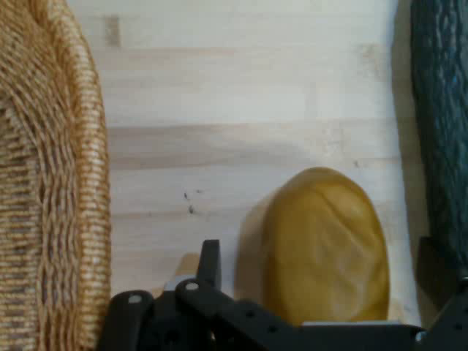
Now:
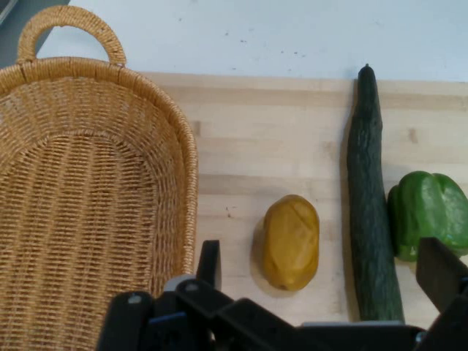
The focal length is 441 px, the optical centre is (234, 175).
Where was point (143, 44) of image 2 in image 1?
out of view
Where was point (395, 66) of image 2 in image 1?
out of view
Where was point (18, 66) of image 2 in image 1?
out of view
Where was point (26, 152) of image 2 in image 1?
out of view
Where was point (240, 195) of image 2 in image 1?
[209, 165]
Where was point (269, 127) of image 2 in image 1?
[255, 22]
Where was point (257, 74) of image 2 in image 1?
out of view
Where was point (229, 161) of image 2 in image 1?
[182, 98]
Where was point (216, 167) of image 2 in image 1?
[159, 111]
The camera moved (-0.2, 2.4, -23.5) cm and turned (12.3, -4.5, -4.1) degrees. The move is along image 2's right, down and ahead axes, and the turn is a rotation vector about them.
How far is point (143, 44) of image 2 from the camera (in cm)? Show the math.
Same point in image 1: out of view, so can't triangulate
Depth by eye ≈ 57.1 cm
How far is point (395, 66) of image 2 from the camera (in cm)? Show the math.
Same point in image 1: out of view, so can't triangulate
Depth by eye ≈ 56.1 cm
